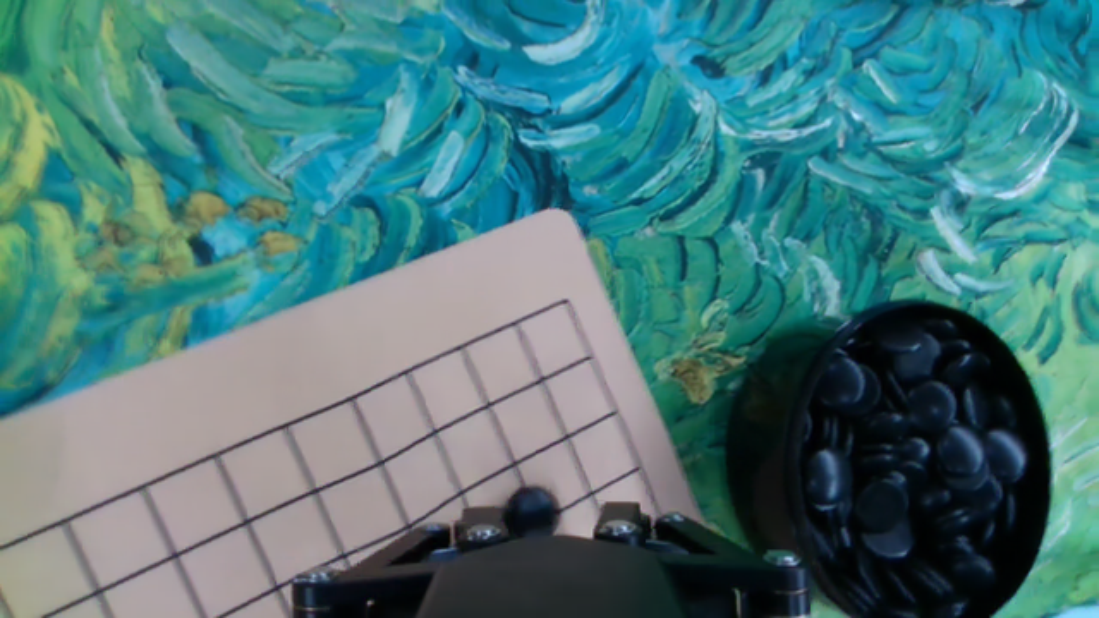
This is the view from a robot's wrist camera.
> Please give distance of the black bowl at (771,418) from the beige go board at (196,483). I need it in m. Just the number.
0.203
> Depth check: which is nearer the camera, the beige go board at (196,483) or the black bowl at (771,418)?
beige go board
